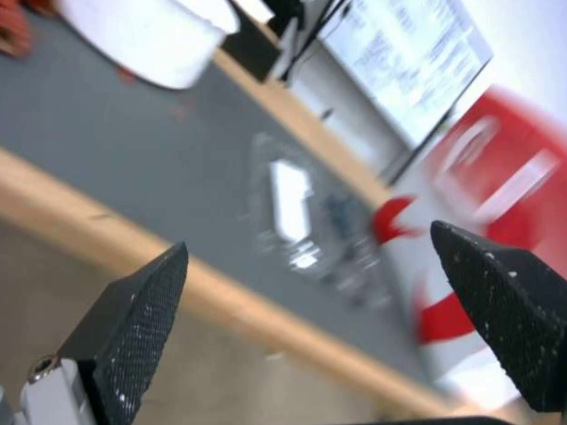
What's the camera's distance to the spot at (544, 202) (cm)? Number only.

39.6

Is the spot at (270, 190) set back farther from the camera than the spot at (470, 78)? Write 1 for yes and 0 for no.

0

Which lies at a shorter distance from the camera: the spot at (400, 369) or the spot at (385, 34)?

spot at (400, 369)

In terms of distance to the camera, which is greater: the spot at (193, 105) or the spot at (454, 26)?

spot at (454, 26)

How far is the spot at (470, 78) to the spot at (193, 105) (cm)? Number only.

314.7

